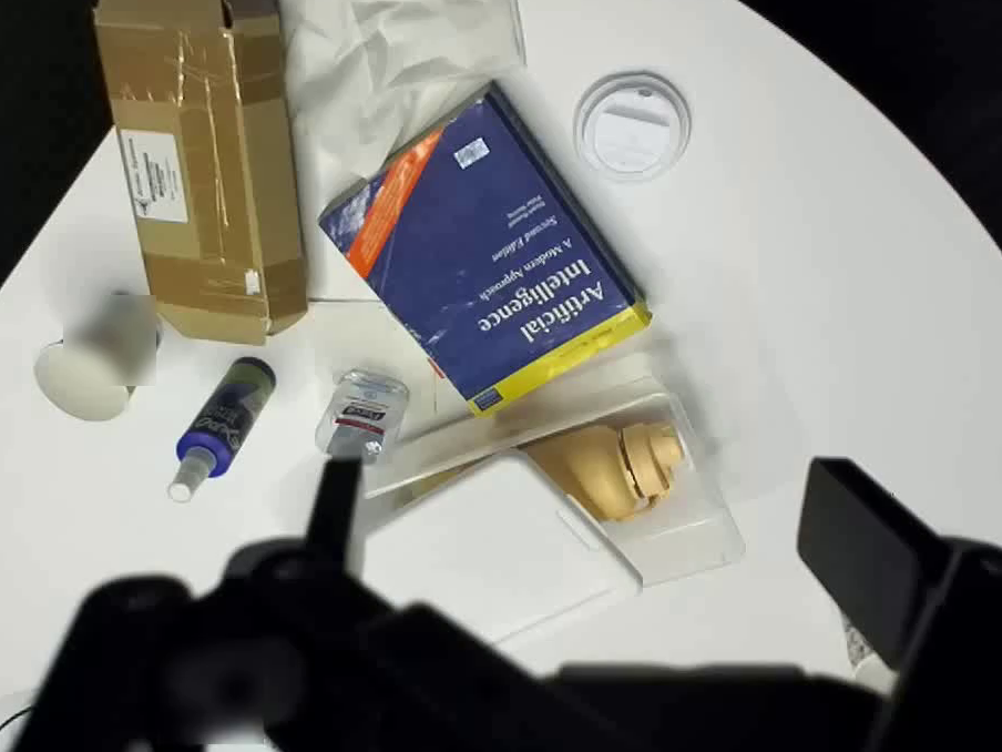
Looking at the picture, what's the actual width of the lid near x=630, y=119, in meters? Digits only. 0.090
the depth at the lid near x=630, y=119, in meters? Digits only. 0.655
